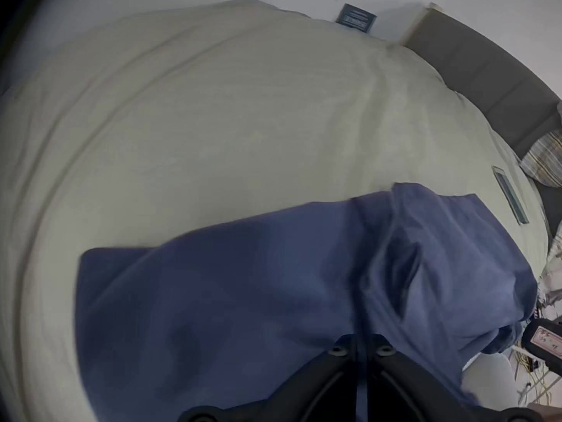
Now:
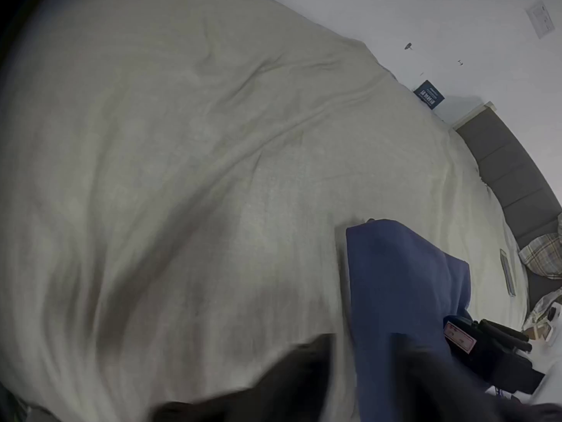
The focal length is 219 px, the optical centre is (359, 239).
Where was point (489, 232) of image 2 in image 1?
[468, 148]
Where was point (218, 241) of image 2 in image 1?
out of view
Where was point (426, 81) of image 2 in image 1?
[346, 5]
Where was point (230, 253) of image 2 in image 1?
out of view
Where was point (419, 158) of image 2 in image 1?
[308, 84]
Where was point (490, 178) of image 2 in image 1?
[459, 83]
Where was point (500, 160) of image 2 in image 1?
[465, 60]
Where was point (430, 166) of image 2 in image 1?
[334, 86]
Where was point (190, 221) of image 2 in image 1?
out of view
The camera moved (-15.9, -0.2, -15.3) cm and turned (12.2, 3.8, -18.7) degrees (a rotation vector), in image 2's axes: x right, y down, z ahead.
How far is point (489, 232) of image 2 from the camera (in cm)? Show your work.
Match in image 1: (468, 148)
Lens distortion: too large to triangulate
Depth ≈ 62.1 cm
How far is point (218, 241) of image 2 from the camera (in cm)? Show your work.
Match in image 1: out of view, so can't triangulate
Depth ≈ 12.5 cm
